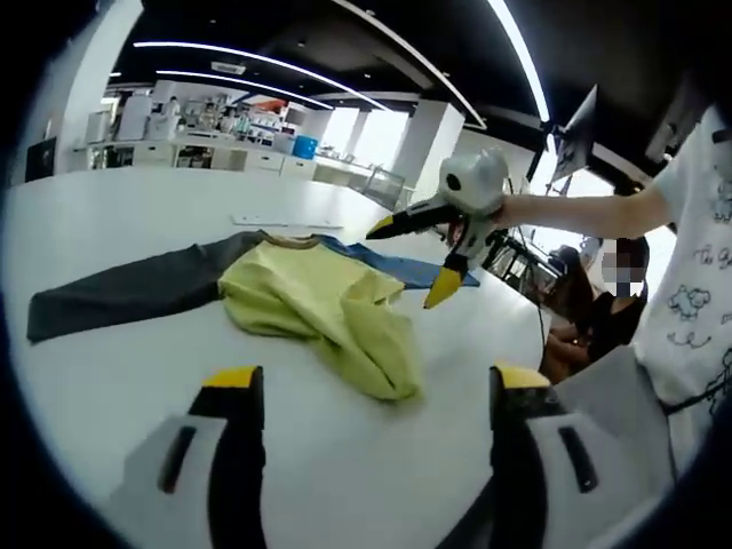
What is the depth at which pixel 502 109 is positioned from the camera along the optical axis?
10.205ft

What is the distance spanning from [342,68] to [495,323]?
5287 mm

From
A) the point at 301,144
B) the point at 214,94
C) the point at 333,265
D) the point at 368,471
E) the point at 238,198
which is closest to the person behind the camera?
the point at 368,471

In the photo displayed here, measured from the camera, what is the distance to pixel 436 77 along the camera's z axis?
9.362 ft

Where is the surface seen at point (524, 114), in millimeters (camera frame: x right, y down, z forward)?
(2528, -2600, 2854)

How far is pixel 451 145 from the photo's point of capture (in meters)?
4.21

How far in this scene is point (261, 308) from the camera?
263mm

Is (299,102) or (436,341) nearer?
(436,341)

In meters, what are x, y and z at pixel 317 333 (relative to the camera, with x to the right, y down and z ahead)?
(-0.064, 0.072, 0.257)

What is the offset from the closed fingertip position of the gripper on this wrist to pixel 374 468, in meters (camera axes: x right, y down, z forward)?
(0.002, 0.112, 0.021)

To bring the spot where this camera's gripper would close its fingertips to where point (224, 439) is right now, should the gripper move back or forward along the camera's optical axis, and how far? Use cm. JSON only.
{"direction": "back", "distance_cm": 7.0}

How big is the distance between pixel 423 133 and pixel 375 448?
4762 mm

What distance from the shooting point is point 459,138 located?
4656 mm

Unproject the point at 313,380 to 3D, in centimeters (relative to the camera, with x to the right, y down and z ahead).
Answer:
(-6.0, 10.9, 21.2)

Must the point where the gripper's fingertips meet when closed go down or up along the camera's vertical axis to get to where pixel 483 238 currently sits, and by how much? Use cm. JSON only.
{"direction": "up", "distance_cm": 8.7}

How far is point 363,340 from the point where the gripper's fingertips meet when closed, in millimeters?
124

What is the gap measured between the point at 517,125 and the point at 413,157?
7.347ft

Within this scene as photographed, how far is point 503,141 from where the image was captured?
13.442 feet

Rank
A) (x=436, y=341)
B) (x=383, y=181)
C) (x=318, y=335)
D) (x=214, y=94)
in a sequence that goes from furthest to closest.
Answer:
(x=214, y=94)
(x=383, y=181)
(x=436, y=341)
(x=318, y=335)

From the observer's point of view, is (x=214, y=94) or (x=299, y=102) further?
(x=299, y=102)

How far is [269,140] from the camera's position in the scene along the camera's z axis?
481.3cm

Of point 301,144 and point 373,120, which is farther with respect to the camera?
point 373,120

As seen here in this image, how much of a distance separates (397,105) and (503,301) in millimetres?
5796

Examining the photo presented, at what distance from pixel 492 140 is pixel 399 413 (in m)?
5.60

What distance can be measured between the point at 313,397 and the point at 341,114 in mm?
7212

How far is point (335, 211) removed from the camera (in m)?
0.77

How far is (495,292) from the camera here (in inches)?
24.89
